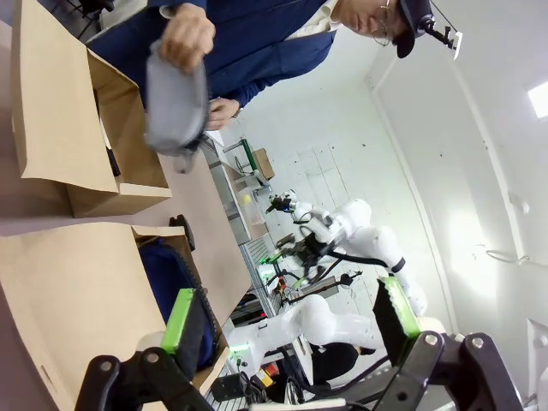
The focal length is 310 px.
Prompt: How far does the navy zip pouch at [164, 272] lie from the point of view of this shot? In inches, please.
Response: 18.1 in

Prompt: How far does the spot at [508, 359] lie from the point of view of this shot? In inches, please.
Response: 88.8 in

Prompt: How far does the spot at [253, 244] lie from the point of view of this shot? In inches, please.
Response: 88.6 in

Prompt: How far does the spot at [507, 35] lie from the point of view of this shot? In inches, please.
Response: 52.9 in

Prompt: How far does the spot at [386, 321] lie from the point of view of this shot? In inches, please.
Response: 4.7 in

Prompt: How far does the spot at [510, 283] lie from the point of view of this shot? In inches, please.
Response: 83.6 in

